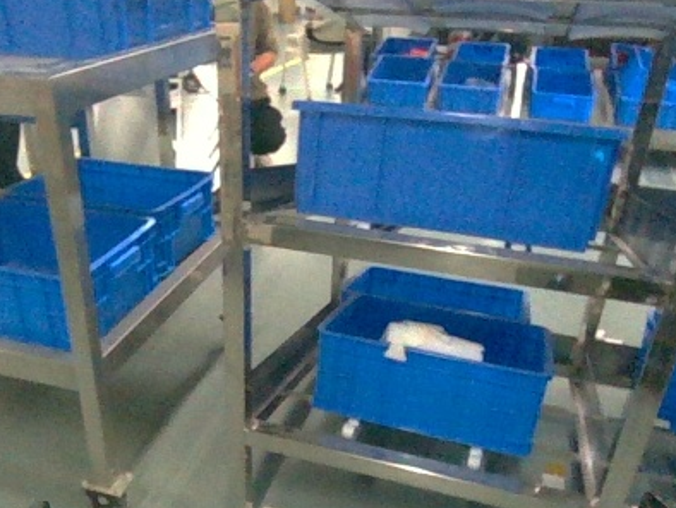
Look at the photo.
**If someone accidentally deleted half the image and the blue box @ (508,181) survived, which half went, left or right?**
left

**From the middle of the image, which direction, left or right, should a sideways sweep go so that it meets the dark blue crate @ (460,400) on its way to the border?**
right

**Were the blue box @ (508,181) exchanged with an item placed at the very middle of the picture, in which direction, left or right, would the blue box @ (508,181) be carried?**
left

